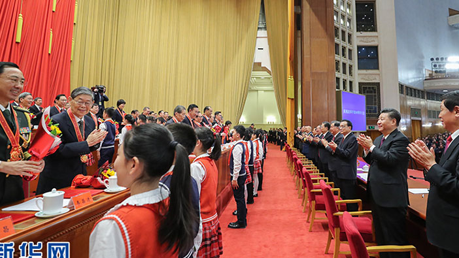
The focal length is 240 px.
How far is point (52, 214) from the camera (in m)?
0.958
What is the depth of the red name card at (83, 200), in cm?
113.5
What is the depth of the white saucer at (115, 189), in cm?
142.2
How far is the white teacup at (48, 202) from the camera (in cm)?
98.4
